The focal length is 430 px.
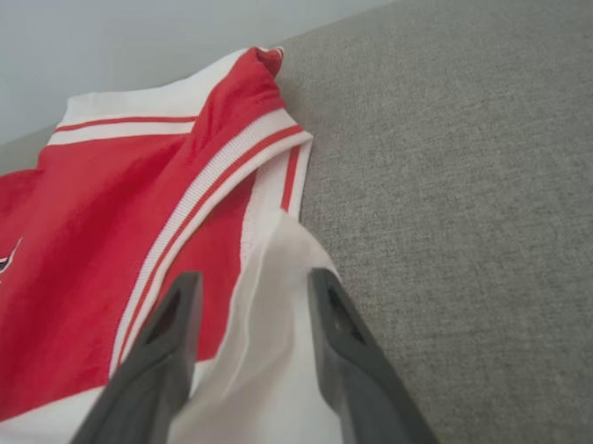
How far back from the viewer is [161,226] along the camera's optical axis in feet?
0.521

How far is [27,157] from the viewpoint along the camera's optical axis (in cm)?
27.0

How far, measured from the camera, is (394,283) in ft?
0.395

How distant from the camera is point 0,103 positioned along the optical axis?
52.2cm

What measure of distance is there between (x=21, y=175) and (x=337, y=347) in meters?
0.208

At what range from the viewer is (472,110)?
0.160 m

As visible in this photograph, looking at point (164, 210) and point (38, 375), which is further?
point (164, 210)

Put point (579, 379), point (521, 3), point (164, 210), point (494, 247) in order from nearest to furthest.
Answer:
1. point (579, 379)
2. point (494, 247)
3. point (164, 210)
4. point (521, 3)

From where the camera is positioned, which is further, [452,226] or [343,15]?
[343,15]

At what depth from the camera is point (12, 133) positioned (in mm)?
551

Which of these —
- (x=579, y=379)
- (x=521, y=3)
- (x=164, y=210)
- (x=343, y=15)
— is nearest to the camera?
(x=579, y=379)

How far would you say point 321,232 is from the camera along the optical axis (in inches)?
5.58

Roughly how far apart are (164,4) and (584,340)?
45.7 centimetres

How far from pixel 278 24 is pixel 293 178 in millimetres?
330

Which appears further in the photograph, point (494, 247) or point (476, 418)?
point (494, 247)

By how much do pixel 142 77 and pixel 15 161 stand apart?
24.8 centimetres

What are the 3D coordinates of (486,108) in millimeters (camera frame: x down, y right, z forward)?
(-39, 65, 158)

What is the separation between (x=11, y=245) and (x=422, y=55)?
7.83 inches

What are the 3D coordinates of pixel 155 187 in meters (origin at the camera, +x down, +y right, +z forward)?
(-0.014, -0.059, 0.180)

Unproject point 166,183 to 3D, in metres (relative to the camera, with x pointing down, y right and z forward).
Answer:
(-0.015, -0.052, 0.174)

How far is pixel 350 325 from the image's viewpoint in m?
0.092

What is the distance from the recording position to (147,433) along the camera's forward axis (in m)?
0.067
